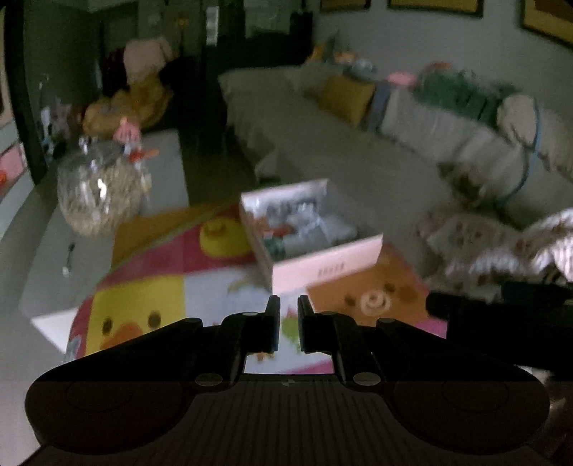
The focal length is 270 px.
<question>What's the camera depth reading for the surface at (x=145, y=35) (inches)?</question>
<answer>133.6 in</answer>
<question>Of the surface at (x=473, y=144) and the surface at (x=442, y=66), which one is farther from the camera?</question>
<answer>the surface at (x=442, y=66)</answer>
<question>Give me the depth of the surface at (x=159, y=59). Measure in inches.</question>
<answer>72.9 in</answer>
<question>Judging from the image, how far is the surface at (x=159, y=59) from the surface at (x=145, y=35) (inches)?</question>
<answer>117.9 in</answer>
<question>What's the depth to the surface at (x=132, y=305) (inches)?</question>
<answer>14.8 in</answer>
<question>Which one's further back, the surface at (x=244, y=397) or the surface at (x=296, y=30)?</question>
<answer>the surface at (x=296, y=30)</answer>
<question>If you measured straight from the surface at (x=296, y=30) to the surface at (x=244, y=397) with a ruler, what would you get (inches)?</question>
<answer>114.1 in</answer>
